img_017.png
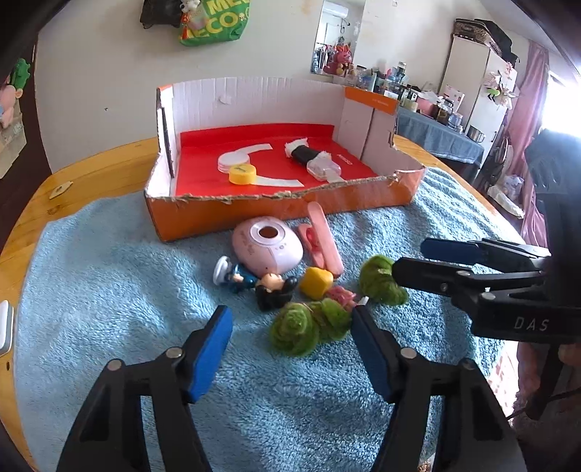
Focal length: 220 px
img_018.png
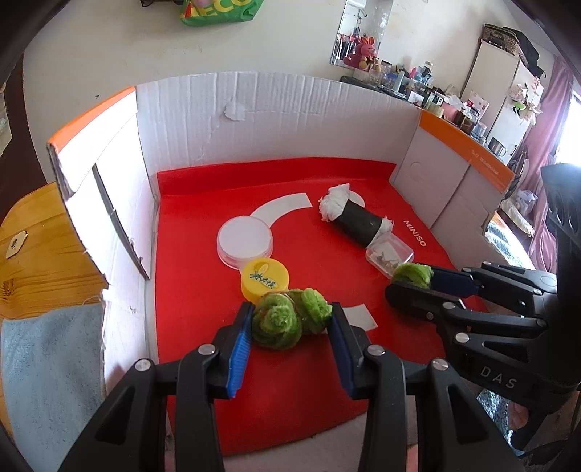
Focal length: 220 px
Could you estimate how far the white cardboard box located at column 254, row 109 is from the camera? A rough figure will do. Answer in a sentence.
Its depth is about 15 centimeters.

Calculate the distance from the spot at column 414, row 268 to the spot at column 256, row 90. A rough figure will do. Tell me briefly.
Straight line: 17 centimeters.

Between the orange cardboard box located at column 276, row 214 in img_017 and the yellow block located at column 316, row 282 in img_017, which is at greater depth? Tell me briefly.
Probably the orange cardboard box.

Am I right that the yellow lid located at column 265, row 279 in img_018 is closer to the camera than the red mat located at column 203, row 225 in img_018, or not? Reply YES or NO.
YES

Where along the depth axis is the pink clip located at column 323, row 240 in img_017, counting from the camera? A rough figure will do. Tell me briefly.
Maybe 16 centimeters.

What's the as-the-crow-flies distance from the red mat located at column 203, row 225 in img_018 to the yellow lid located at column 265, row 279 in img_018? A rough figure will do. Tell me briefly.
7 centimeters

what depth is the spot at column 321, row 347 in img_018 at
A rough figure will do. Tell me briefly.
About 12 centimeters.

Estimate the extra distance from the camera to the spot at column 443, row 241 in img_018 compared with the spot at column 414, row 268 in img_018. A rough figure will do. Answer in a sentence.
The spot at column 443, row 241 in img_018 sits 6 centimeters further back.

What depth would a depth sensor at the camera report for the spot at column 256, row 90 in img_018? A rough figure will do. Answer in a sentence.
I'd estimate 14 centimeters.

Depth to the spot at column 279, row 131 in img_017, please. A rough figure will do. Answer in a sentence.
It's 32 centimeters away.

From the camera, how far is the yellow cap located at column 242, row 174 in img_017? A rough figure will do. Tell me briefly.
About 22 centimeters.

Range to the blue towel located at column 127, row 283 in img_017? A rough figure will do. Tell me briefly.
Maybe 13 centimeters.

